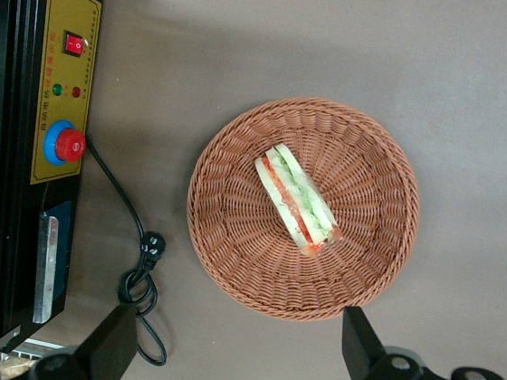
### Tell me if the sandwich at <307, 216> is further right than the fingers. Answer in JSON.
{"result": true}

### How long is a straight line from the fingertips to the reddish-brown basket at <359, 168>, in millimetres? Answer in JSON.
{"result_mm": 344}

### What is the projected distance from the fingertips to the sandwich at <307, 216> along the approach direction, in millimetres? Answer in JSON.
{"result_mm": 224}

